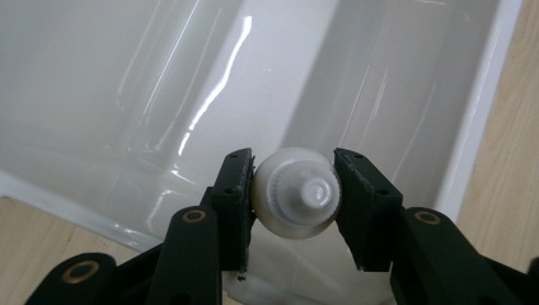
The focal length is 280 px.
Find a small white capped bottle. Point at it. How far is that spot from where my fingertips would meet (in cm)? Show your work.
Where the fingertips would meet: at (293, 170), depth: about 11.4 cm
Small white capped bottle: at (296, 192), depth: about 7.7 cm
Ahead = object depth - fingertip depth = 7.7 - 11.4 = -3.7 cm
Right of the fingertips: about -0.2 cm
Down from the fingertips: about 0.4 cm
Distance = sqrt(ahead^2 + right^2 + down^2) = sqrt((-3.7)^2 + (-0.2)^2 + 0.4^2) = 3.7 cm
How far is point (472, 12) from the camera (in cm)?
23.0
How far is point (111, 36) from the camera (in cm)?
22.1
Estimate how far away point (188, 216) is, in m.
0.071
